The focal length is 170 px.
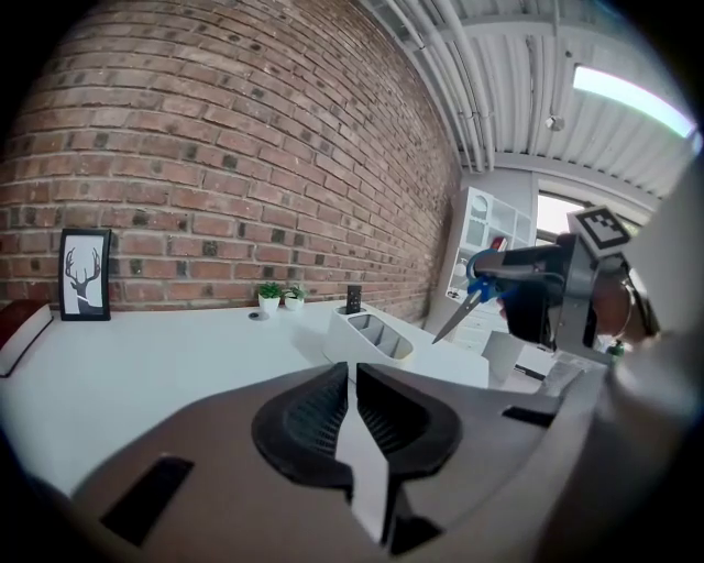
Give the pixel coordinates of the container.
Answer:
(365, 338)

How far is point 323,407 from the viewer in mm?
75

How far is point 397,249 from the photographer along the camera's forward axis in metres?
1.08

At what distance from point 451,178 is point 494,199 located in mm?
575

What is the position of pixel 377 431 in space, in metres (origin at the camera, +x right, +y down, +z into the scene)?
(0.016, 0.092, 0.080)

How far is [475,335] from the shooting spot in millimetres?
1284

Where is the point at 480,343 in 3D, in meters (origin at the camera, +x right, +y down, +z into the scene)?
(1.213, 0.594, 1.291)

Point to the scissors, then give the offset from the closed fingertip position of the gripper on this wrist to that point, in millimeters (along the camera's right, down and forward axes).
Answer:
[468, 304], offset (140, -24, 77)

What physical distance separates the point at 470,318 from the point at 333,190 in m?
1.46

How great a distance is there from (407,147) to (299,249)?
3.192 ft

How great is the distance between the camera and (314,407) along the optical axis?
0.07m

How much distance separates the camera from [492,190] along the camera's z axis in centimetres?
186.2

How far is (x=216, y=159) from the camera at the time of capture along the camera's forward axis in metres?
0.30

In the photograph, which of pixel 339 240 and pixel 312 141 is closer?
pixel 312 141

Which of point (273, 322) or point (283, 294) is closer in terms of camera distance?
point (273, 322)

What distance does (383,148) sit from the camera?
723mm

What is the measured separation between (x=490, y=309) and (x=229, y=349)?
1.77 metres

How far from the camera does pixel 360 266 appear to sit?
0.84m

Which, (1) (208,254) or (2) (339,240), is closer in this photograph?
(1) (208,254)
